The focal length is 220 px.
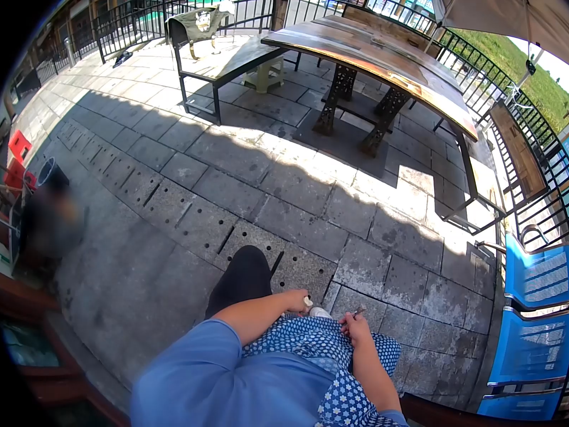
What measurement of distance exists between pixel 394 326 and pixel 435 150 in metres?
1.938

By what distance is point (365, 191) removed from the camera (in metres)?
1.445

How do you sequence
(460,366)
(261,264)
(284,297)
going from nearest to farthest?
1. (284,297)
2. (261,264)
3. (460,366)

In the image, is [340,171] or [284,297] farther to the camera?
[340,171]

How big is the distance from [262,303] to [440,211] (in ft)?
5.736

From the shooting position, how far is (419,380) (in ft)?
3.025

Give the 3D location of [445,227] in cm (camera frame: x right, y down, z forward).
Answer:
(133.6, 11.3, 146.5)

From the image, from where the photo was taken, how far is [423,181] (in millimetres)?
1642

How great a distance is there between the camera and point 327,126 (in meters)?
1.542

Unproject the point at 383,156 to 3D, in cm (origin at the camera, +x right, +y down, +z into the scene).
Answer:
(80.9, -48.4, 164.5)

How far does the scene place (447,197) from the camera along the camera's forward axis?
1.633m

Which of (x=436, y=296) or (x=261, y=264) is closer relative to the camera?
(x=261, y=264)

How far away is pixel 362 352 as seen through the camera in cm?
45.8

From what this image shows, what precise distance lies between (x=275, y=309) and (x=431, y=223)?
151.6 cm

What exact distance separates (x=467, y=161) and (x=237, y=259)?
1.790m

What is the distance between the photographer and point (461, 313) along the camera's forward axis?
1173 millimetres

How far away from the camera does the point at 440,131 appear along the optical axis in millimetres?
2216

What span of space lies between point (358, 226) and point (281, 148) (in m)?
0.763

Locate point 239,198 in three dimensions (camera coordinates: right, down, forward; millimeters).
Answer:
(-274, -90, 1304)

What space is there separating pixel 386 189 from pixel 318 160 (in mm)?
555

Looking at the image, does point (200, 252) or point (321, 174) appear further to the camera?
point (321, 174)

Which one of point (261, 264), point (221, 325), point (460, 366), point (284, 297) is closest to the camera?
point (221, 325)

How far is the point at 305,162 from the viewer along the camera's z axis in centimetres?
149.6
